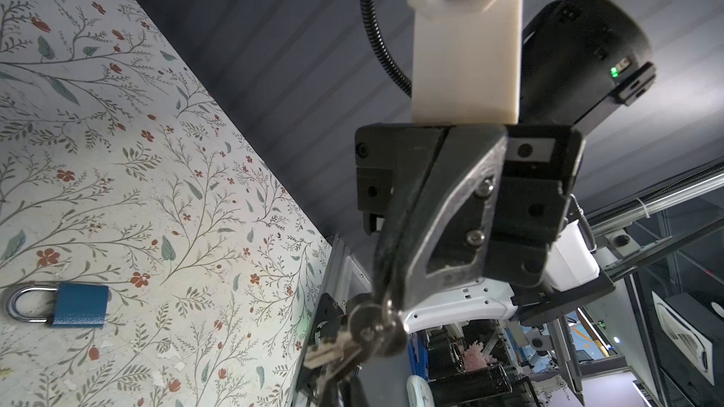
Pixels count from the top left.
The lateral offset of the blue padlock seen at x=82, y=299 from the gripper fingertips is 233mm left.
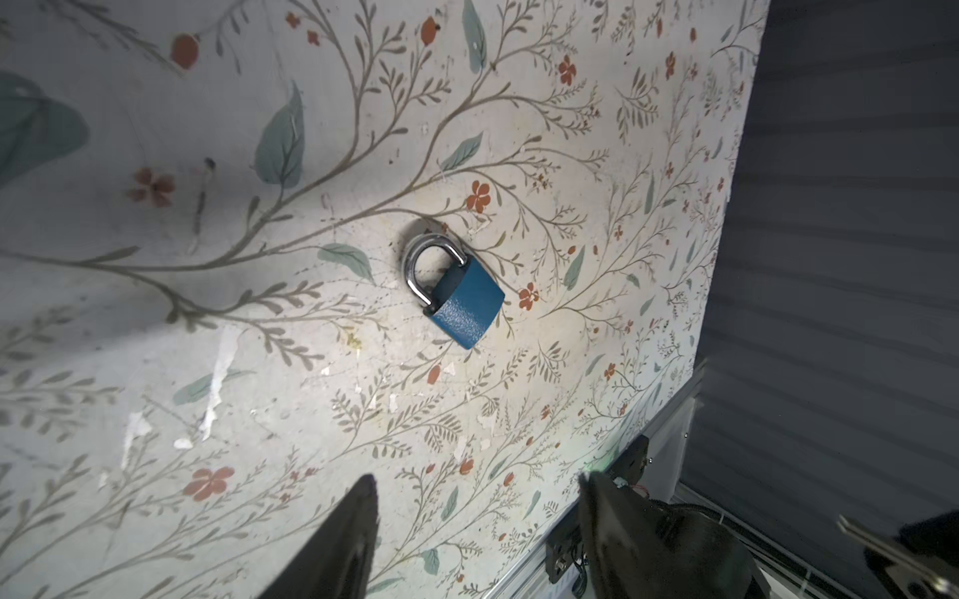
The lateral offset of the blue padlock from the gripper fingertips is 5mm left.
